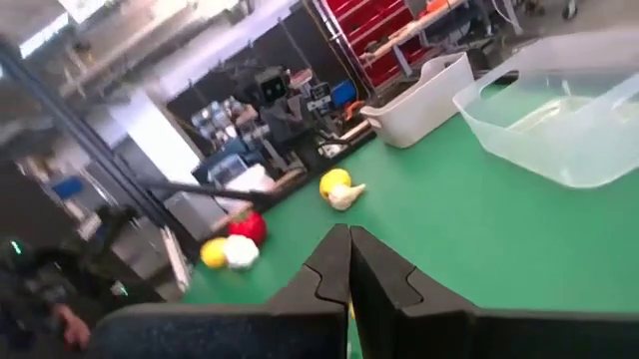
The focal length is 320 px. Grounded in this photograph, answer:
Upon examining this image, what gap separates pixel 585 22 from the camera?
2846 millimetres

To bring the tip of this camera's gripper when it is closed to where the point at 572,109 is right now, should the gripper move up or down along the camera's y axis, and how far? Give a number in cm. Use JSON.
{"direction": "up", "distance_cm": 10.9}

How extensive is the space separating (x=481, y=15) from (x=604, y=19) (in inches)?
49.27

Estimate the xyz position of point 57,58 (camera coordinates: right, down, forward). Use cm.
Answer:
(-307.3, -145.6, 376.1)

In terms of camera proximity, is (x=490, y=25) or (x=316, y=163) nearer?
(x=316, y=163)

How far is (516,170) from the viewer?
36.5cm

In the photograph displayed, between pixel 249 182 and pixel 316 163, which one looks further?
pixel 249 182

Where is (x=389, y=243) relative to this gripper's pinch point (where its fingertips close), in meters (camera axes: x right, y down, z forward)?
(0.075, 0.056, 0.283)

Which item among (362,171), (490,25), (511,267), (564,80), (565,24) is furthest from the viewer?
(490,25)

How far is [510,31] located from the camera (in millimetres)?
3679

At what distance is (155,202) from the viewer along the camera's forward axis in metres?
0.723

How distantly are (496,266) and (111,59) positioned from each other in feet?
15.280

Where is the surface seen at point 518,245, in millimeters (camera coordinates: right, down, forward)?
(176, 56, 284)

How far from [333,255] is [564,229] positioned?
0.279 m

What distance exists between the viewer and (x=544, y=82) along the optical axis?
422mm

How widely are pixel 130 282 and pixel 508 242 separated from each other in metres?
0.885

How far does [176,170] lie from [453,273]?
441.3cm

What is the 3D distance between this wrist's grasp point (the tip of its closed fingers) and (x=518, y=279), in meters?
0.218

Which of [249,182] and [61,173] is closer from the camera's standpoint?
[249,182]

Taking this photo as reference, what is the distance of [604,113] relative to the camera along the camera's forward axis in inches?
9.94

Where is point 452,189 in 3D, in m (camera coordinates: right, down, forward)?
(0.168, 0.010, 0.408)

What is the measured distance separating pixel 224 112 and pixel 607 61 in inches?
110.99

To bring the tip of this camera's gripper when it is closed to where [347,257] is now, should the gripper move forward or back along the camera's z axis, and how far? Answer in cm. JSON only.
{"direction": "back", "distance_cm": 2.8}

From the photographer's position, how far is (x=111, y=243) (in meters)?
0.761

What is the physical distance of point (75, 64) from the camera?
3.792m

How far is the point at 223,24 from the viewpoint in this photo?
12.506 ft

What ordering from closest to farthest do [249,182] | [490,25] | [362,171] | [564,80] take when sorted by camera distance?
[564,80] < [362,171] < [249,182] < [490,25]
